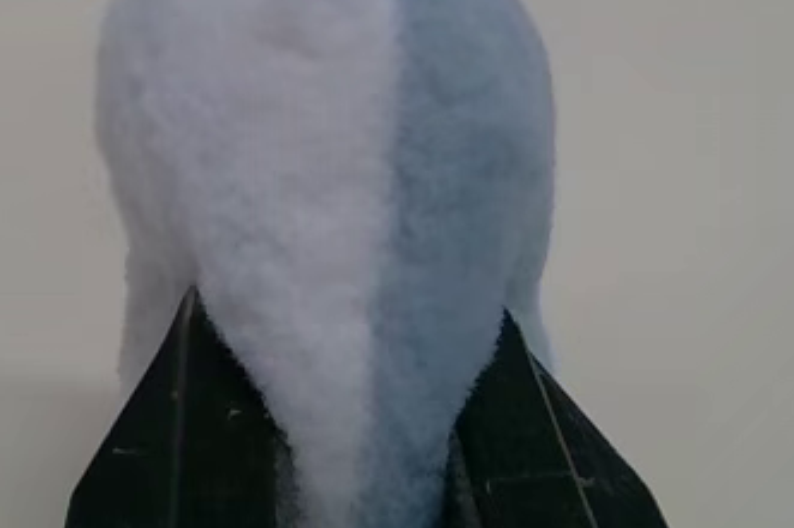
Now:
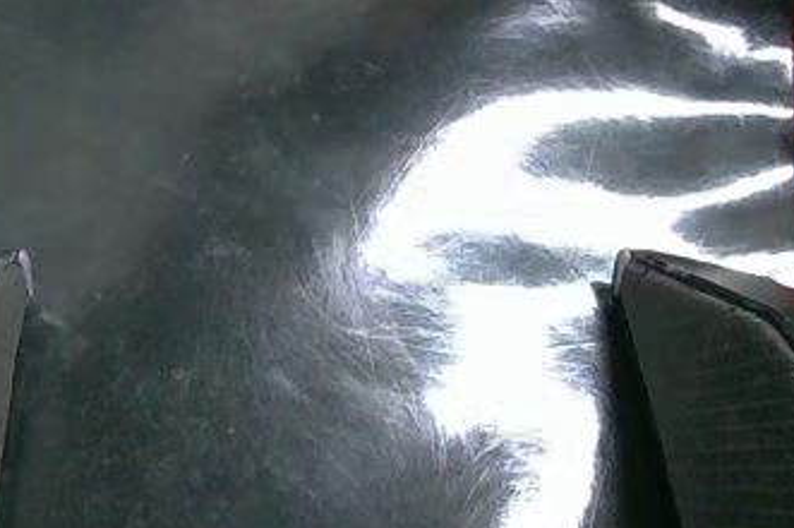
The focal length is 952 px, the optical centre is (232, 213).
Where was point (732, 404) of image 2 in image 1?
on the gripper
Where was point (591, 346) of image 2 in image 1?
out of view
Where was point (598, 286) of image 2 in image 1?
out of view
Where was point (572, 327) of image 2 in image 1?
out of view
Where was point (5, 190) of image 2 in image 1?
out of view
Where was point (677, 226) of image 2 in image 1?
out of view
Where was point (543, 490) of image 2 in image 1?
out of view
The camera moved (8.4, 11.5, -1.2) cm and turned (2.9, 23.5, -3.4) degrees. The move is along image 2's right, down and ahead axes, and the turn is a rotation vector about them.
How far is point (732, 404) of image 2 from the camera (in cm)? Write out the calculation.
Same point in image 1: it moves with the camera, so can't triangulate
Depth ≈ 7.8 cm
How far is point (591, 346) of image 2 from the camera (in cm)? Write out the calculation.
Same point in image 1: out of view, so can't triangulate
Depth ≈ 10.1 cm
